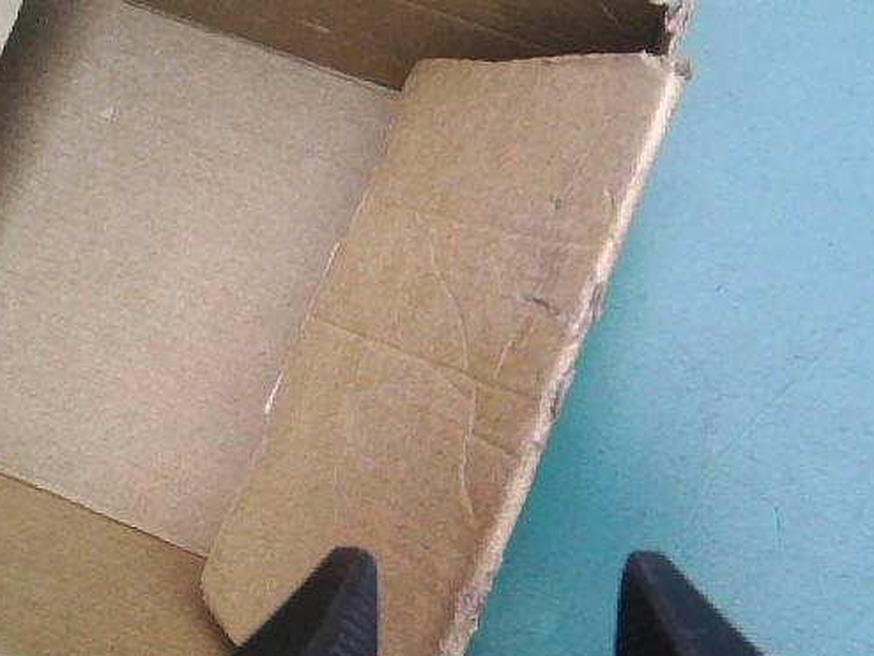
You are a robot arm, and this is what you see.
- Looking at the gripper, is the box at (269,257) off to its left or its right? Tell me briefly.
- To line up with the box at (269,257), the gripper must shift left.
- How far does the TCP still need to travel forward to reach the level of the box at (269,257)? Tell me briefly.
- To be level with the box at (269,257), the gripper must still advance 19.6 cm.
